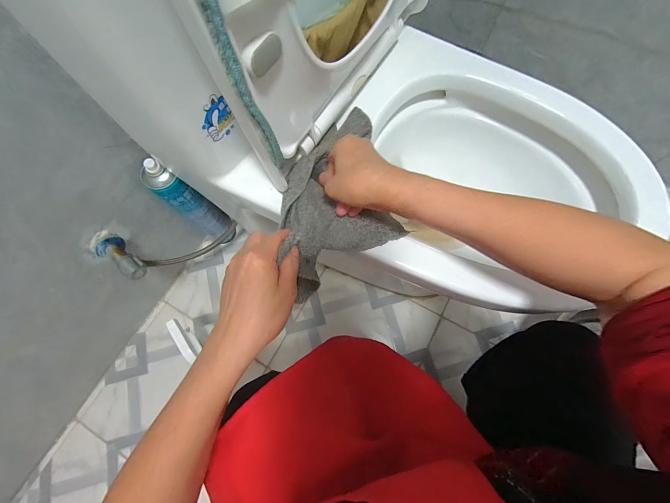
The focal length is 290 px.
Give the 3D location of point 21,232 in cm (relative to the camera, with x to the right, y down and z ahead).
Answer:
(-41.4, -2.5, 38.9)

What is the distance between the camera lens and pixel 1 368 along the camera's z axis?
0.46 meters

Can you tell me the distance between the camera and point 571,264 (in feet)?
0.74

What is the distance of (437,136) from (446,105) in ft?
0.17

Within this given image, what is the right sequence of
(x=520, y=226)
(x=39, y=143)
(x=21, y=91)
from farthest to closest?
(x=39, y=143) > (x=21, y=91) > (x=520, y=226)

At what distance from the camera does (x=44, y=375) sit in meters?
0.54

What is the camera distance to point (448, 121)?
1.608 ft

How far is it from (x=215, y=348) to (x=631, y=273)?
1.065ft

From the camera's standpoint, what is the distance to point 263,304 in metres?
0.26

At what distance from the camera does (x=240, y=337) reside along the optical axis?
0.823 ft

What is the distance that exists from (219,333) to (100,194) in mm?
373

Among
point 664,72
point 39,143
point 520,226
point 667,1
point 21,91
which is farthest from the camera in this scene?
point 664,72

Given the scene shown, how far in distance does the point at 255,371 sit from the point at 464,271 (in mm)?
524

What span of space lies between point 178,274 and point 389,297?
20.52 inches

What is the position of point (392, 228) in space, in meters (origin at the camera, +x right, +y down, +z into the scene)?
(0.070, -0.028, 0.359)

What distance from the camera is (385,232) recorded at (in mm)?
357

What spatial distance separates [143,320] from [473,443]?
2.336 ft

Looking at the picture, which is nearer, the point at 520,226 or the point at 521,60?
the point at 520,226

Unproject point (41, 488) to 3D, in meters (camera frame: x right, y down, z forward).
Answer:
(-0.590, 0.475, 0.592)

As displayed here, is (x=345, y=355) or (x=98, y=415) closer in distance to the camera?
(x=345, y=355)

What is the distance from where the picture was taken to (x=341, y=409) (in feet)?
1.15

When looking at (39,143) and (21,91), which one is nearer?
(21,91)

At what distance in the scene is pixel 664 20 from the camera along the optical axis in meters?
0.49
